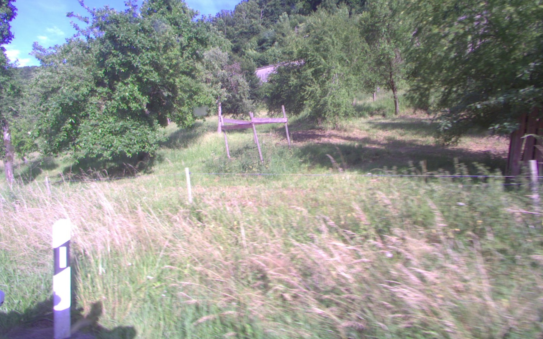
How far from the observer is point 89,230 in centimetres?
572

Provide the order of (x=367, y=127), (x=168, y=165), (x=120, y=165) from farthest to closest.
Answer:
1. (x=367, y=127)
2. (x=120, y=165)
3. (x=168, y=165)

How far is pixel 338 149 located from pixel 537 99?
6.29 metres

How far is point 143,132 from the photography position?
12.0 meters

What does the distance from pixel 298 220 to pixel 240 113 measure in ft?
85.3

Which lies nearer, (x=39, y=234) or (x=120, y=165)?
(x=39, y=234)

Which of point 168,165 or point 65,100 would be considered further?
point 168,165

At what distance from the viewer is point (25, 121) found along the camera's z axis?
23.2 m

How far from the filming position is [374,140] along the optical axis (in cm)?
1433

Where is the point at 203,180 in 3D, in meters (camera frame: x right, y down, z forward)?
(-2.23, 0.35, 10.13)

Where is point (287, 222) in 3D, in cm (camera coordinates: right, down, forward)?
(28, 90, 539)

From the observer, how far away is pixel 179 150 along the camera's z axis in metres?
15.9

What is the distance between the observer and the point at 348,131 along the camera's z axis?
16533 millimetres

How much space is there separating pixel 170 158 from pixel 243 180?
22.0 ft

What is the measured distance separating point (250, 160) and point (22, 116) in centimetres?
2398

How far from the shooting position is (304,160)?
1036 centimetres

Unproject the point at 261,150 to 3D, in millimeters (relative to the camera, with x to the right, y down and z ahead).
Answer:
(-334, -582, 9862)

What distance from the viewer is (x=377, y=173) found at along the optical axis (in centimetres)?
873

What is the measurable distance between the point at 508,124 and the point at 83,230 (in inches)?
329

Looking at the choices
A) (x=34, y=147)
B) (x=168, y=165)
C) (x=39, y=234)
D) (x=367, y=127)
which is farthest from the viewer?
(x=34, y=147)

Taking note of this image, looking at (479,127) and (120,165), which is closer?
(479,127)

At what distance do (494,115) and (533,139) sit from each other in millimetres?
1068

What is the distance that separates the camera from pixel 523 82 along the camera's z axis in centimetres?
663
